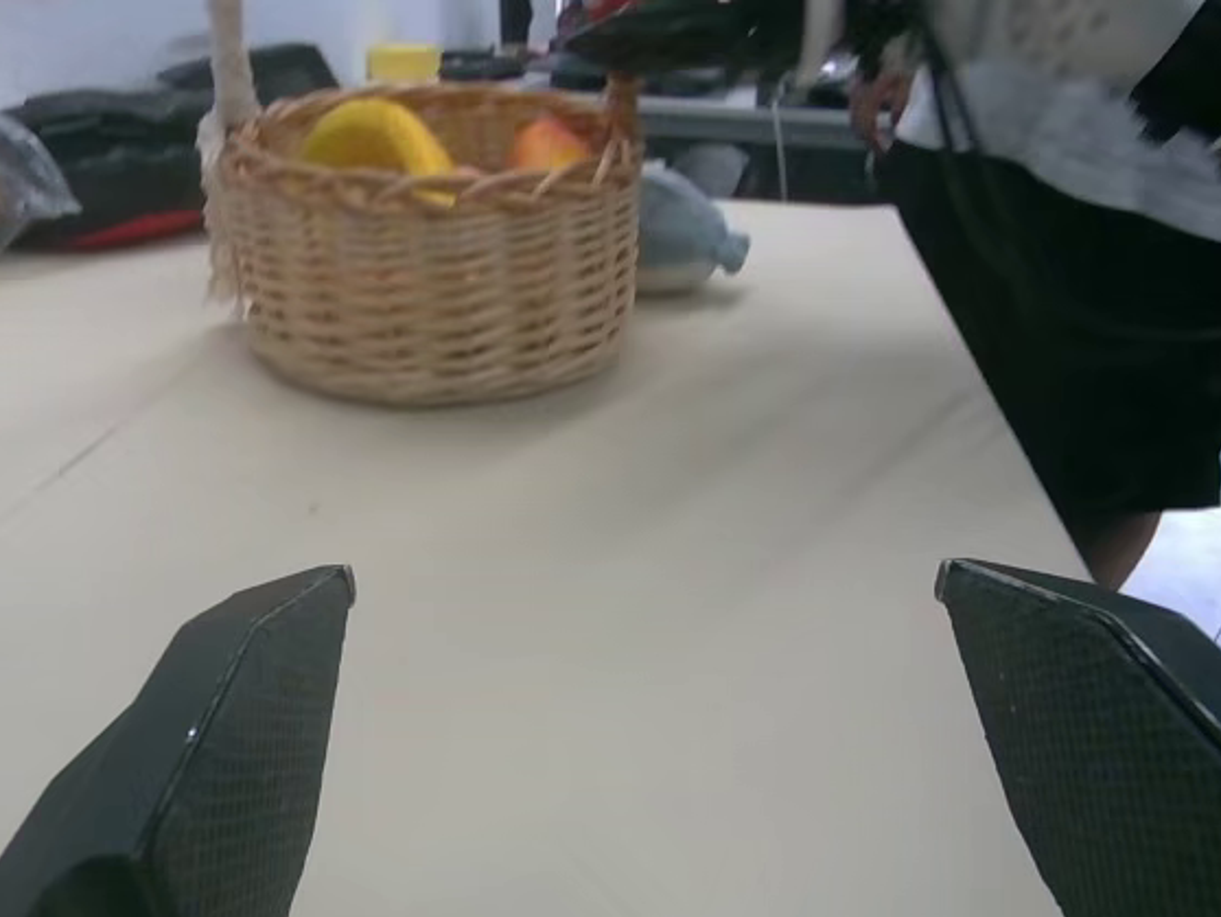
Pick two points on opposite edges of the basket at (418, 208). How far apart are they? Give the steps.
True size ≈ 19.3 cm
Edge pixels: (209, 195), (635, 223)
Apparent size = √((635 - 209)² + (223 - 195)²) = 427 px
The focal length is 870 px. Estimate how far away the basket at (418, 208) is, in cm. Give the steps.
Depth = focal length × true size / apparent size = 870 × 19.3 / 427 = 39.3 cm
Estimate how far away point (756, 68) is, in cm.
35.8
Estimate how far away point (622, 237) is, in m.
0.392
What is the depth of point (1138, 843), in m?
0.069
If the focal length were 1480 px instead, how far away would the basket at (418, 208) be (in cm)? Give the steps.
Depth = focal length × true size / apparent size = 1480 × 19.3 / 427 = 66.9 cm
